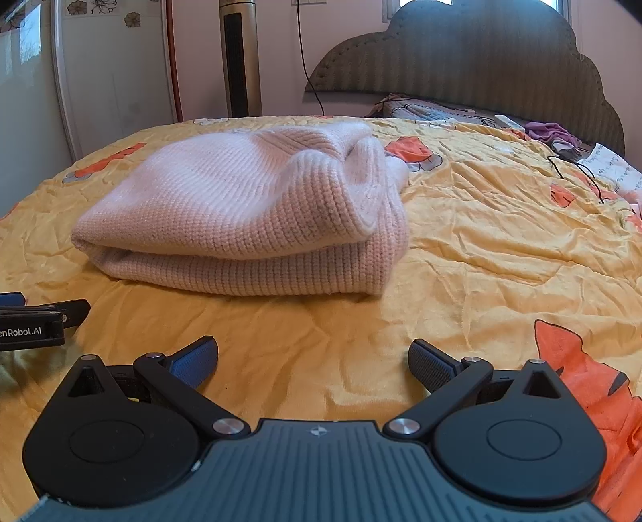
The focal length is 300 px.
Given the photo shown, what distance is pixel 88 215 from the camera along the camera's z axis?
0.179m

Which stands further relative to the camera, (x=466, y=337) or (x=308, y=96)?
(x=308, y=96)

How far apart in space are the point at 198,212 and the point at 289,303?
0.078 metres

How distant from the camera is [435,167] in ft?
1.138

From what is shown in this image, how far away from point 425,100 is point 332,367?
1.469 meters

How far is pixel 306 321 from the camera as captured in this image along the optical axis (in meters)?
0.172

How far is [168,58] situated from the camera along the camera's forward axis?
3.794 ft

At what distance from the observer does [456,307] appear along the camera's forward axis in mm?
171

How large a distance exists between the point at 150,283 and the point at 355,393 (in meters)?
0.159

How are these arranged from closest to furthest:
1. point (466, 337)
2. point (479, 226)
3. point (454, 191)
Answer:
point (466, 337), point (479, 226), point (454, 191)

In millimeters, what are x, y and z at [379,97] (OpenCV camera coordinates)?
(307, -830, 1265)

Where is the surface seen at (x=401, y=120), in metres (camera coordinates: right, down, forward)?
(0.209, -0.364, 0.654)

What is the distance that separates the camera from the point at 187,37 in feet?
3.678

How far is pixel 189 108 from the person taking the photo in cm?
138.7

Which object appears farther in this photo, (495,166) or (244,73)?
(244,73)

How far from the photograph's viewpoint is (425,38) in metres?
1.025

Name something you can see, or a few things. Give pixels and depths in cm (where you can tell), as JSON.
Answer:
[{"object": "white door", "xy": [112, 80], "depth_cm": 83.9}, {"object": "sweater", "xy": [249, 217], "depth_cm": 15.7}, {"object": "black cable", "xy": [593, 180]}, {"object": "grey padded headboard", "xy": [482, 68], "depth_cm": 105.8}, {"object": "tower fan", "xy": [237, 60], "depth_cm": 83.7}, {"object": "white remote", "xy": [508, 121], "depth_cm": 88.8}]

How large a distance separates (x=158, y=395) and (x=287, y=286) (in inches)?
4.47
